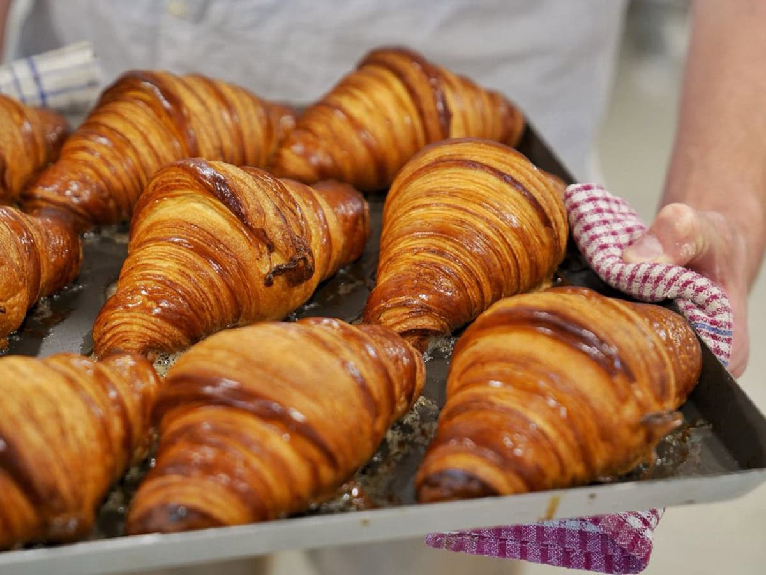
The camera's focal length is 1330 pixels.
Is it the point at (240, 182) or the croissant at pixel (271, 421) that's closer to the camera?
The croissant at pixel (271, 421)

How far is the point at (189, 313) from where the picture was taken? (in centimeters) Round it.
67 cm

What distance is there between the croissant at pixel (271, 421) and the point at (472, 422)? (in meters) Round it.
0.09 m

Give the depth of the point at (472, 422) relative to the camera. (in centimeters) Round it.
60 cm

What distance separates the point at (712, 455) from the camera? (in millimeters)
632 mm

